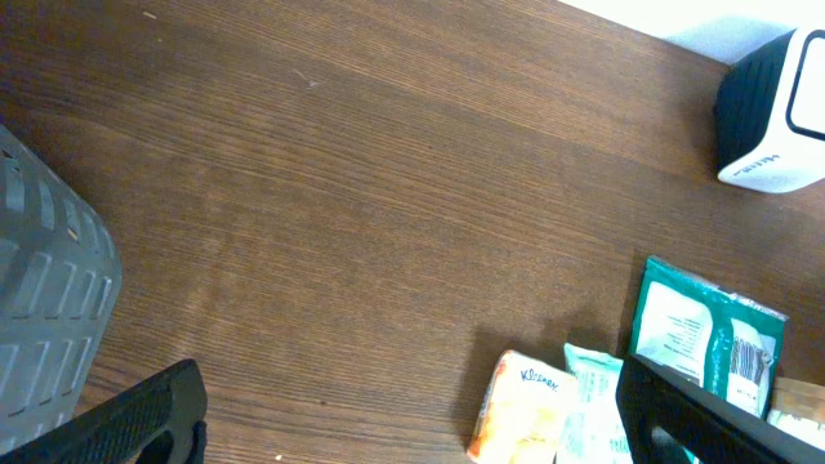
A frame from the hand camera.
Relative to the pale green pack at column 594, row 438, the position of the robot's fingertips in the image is higher.
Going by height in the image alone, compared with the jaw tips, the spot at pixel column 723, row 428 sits lower.
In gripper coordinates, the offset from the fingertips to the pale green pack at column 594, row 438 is 126 mm right, 183 mm down and 126 mm forward.
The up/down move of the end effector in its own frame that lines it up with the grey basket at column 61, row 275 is 26 mm down.
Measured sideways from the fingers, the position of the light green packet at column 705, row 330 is 241 mm right.
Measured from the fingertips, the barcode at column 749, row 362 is 377 mm away.
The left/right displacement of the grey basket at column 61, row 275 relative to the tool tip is 157 mm left.
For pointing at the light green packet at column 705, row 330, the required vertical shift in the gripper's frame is down.
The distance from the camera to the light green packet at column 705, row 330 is 342 mm.
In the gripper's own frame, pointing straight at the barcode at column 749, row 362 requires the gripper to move down.
